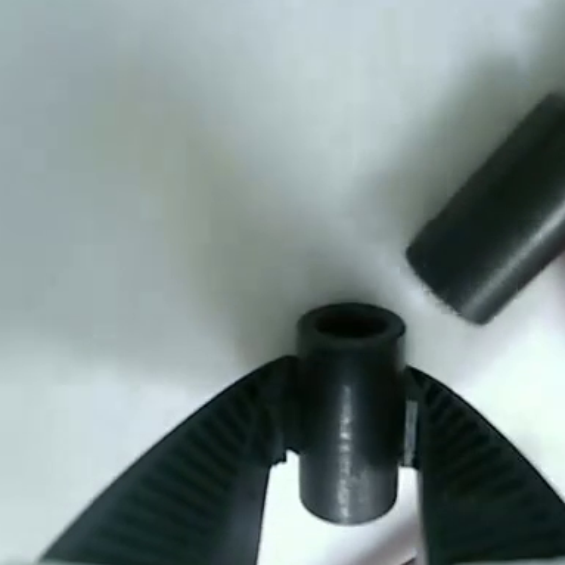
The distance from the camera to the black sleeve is 11.5 cm.
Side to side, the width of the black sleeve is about 2.0 cm.
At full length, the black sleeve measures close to 3.9 cm.
